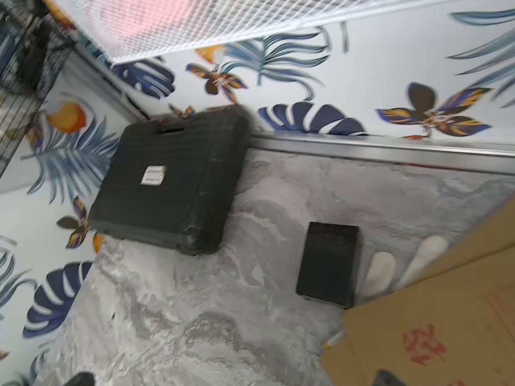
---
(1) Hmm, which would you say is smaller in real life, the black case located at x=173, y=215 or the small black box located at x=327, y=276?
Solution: the small black box
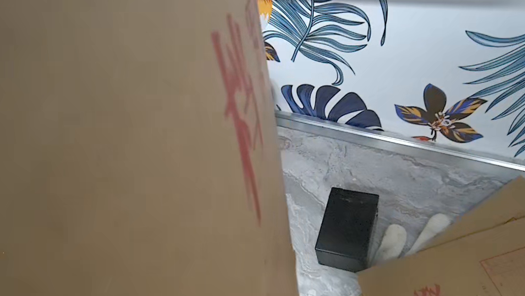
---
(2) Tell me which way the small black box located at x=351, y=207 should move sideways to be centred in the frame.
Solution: left
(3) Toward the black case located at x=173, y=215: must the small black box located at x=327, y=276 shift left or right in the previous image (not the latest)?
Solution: left
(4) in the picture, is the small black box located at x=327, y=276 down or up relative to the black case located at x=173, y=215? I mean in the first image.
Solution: down
